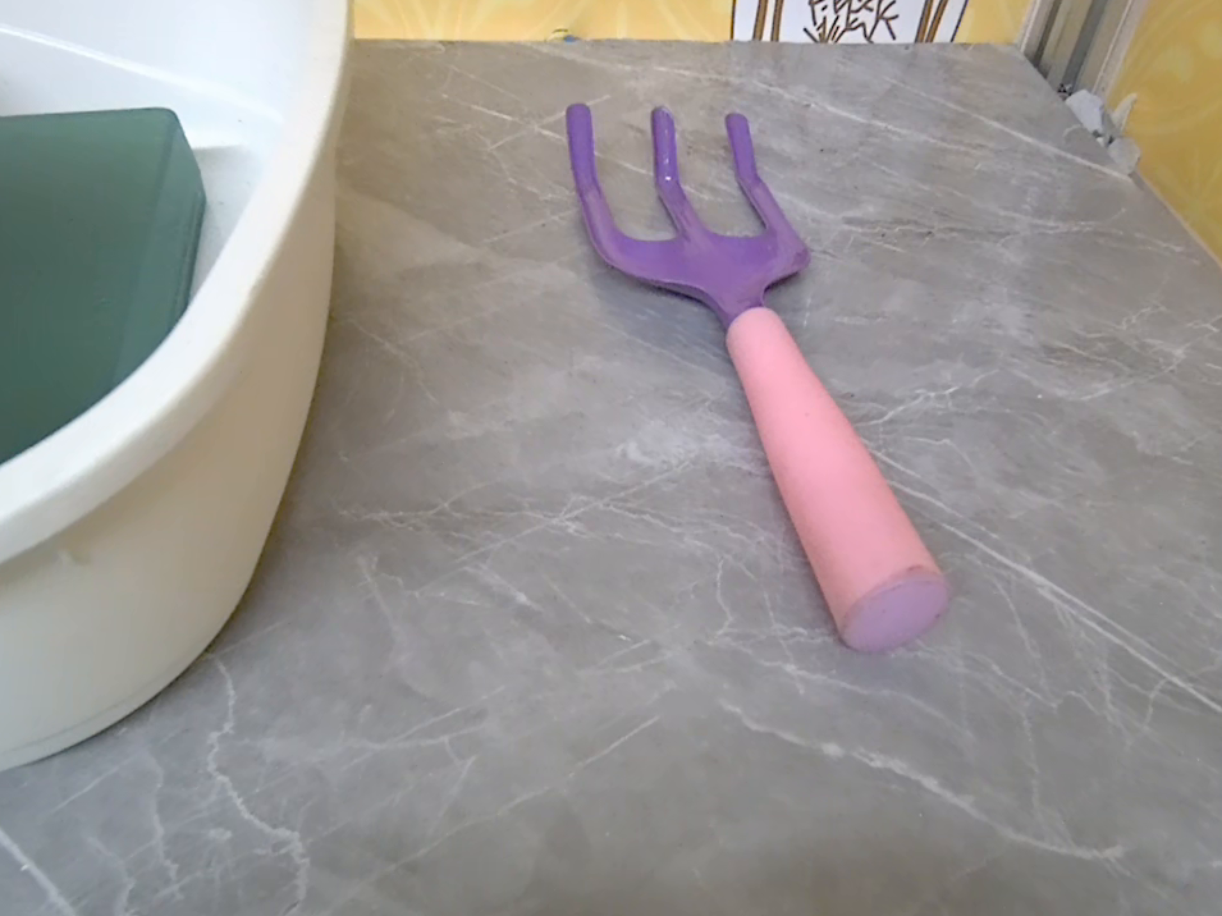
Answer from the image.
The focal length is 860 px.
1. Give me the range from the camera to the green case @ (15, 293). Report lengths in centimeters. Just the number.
22
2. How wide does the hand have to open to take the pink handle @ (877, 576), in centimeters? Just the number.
2
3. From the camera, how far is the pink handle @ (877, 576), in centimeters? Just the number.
19
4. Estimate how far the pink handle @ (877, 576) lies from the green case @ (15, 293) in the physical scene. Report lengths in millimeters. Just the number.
221
